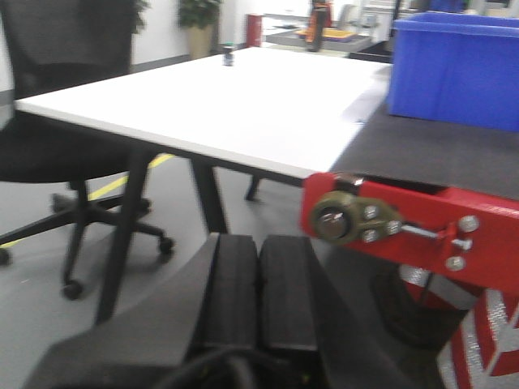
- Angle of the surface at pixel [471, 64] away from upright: 10°
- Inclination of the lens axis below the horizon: 27°
